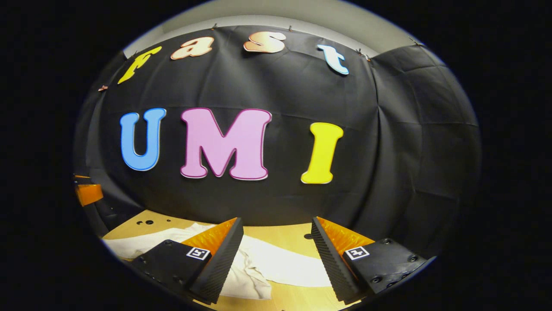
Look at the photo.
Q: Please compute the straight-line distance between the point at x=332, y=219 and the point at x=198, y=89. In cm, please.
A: Roughly 103.8 centimeters.
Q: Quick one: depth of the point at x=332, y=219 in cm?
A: It's about 70.6 centimeters away.
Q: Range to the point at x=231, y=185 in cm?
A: Depth: 54.3 centimeters.
